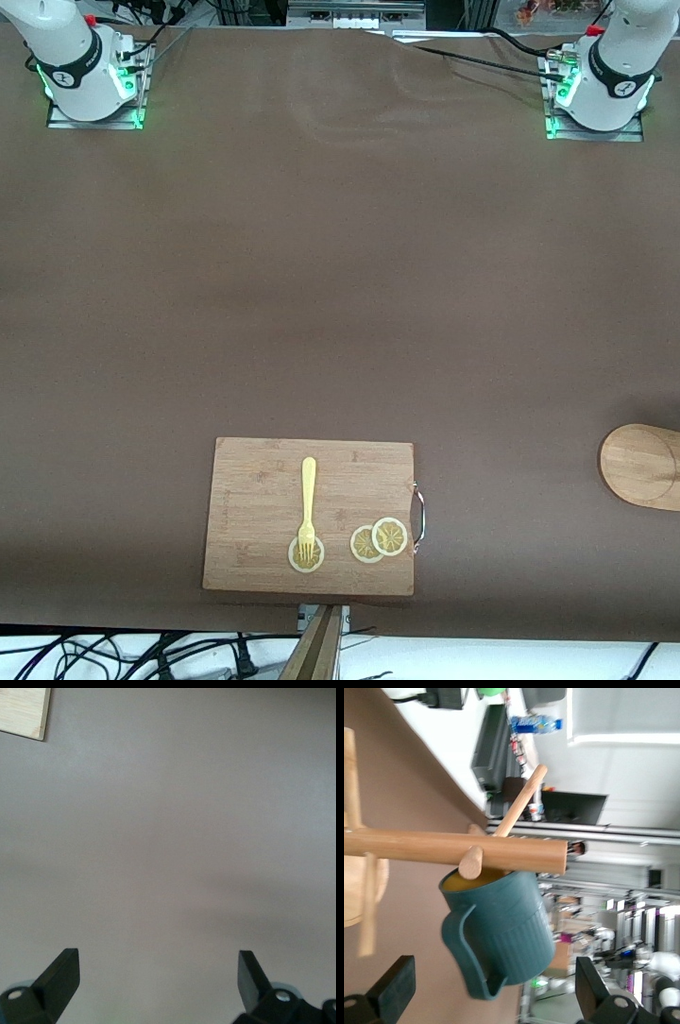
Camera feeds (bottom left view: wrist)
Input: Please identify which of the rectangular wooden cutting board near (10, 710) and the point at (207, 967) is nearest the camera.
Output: the rectangular wooden cutting board near (10, 710)
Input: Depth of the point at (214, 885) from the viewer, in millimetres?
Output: 555 millimetres
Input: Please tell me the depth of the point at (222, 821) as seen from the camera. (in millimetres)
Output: 530 millimetres
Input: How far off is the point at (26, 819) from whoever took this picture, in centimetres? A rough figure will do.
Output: 55 centimetres
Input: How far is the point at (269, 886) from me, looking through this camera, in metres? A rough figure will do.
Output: 0.55 metres
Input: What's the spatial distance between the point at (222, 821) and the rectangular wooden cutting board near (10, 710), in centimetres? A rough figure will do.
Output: 44 centimetres
